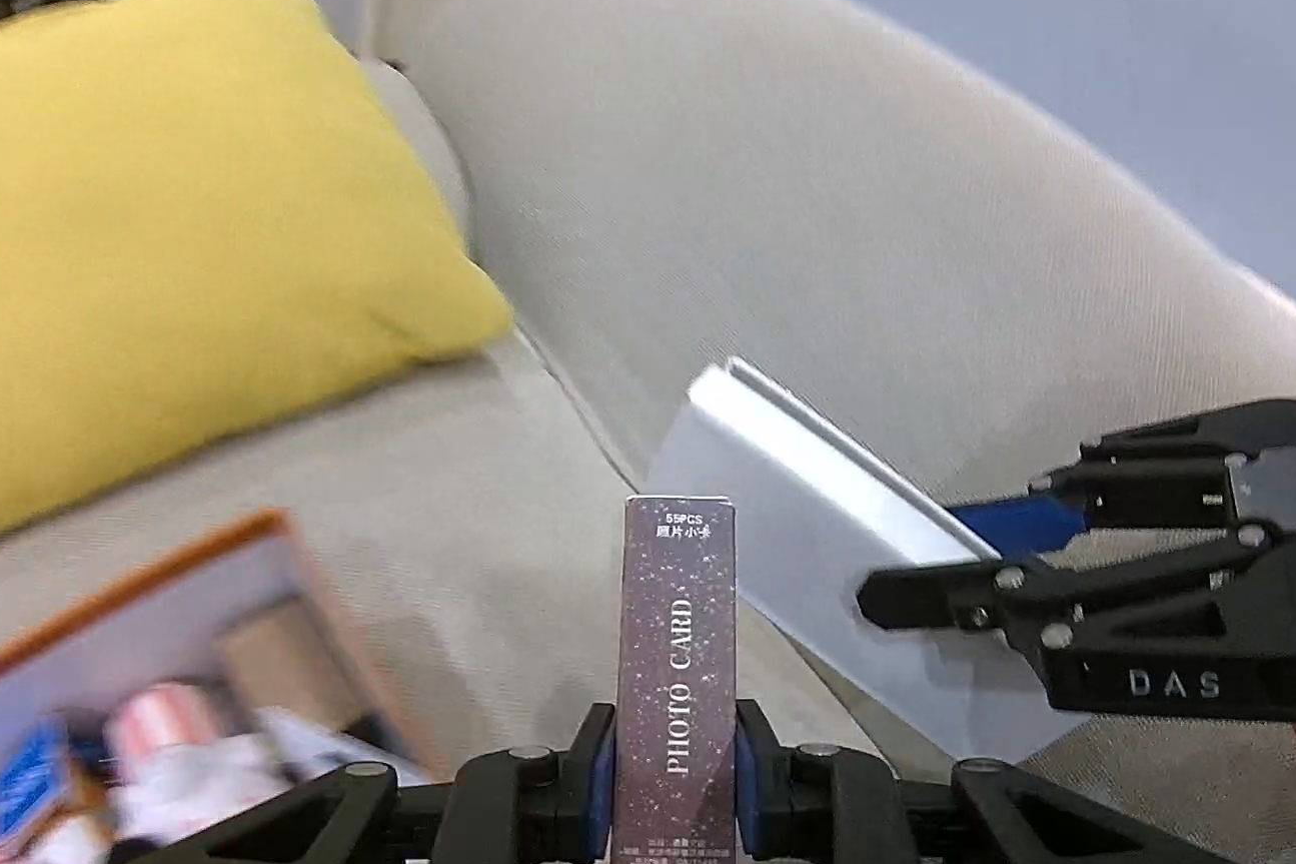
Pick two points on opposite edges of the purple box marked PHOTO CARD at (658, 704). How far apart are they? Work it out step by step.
True span: about 2.2 cm
Edges: (616, 703), (736, 708)
Span in the image = sqrt((736 - 616)^2 + (708 - 703)^2) = 120 px
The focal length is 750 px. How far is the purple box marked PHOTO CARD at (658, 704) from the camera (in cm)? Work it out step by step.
Distance = focal length * true span / span in the image = 750 * 2.2 / 120 = 13.8 cm
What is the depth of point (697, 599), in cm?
14.4
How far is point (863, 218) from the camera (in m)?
0.316
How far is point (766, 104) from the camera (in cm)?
33.4
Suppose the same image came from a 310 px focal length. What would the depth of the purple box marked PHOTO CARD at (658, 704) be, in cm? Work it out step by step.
Distance = focal length * true span / span in the image = 310 * 2.2 / 120 = 5.7 cm
